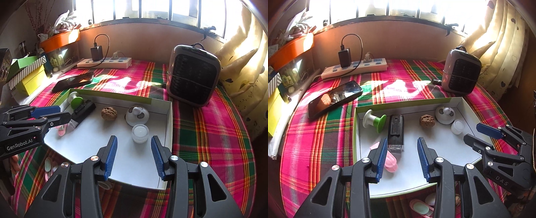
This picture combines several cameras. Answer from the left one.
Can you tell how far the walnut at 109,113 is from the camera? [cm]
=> approximately 17.7 cm
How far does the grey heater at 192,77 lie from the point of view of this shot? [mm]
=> approximately 177 mm
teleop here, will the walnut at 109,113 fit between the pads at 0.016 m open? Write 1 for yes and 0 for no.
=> 0
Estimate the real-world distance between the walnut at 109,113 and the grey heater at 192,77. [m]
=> approximately 0.180 m
